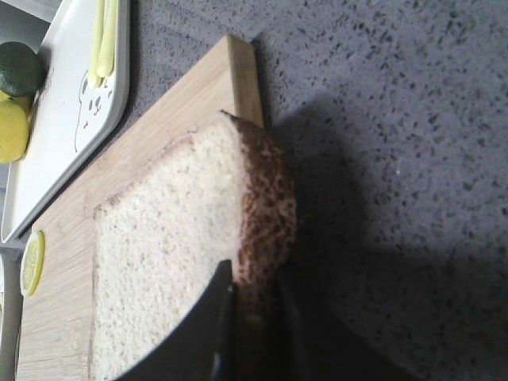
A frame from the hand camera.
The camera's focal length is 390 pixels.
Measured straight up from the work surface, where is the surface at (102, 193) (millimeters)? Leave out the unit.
16
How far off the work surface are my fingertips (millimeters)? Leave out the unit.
29
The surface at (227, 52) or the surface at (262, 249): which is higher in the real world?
surface at (262, 249)
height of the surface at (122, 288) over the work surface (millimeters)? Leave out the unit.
33
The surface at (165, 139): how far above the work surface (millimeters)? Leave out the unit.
16
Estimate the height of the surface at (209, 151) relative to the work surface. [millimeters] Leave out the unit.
37
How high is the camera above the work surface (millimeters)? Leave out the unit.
112
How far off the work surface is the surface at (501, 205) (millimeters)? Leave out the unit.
0
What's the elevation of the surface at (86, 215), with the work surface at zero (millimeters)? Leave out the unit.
15
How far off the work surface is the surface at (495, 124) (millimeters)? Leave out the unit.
0
